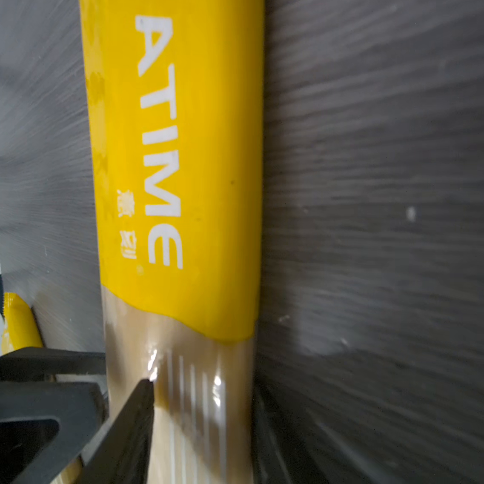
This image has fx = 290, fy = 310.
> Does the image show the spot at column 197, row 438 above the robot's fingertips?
No.
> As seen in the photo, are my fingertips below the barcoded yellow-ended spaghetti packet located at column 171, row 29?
Yes.
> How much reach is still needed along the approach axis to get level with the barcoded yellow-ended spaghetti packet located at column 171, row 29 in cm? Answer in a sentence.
Looking down the gripper's axis, the fingertips are behind the barcoded yellow-ended spaghetti packet located at column 171, row 29 by 3.0 cm.
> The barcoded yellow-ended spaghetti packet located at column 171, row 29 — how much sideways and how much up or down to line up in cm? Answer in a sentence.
The sideways and vertical offset from the gripper's axis to the barcoded yellow-ended spaghetti packet located at column 171, row 29 is 0.7 cm left and 9.8 cm up.
